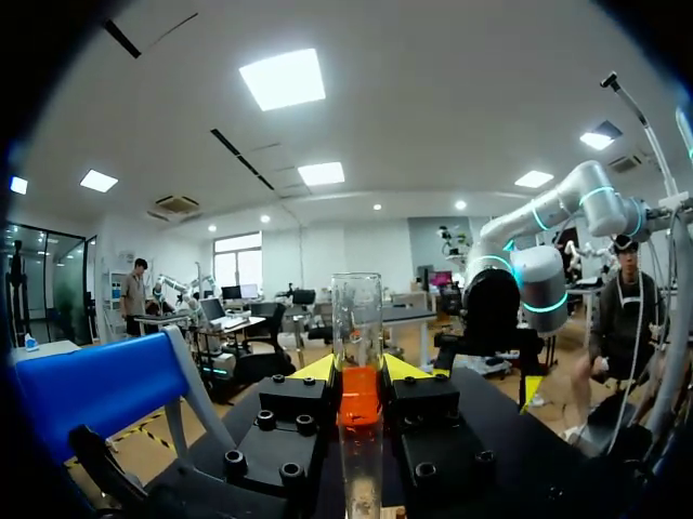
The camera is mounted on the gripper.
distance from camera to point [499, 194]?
3.89 metres
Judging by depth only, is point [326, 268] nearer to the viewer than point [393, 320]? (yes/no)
No
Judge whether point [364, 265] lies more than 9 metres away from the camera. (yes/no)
No
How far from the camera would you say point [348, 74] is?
1.32 metres
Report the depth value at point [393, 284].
5.25 metres
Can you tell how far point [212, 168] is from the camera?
2.31 metres
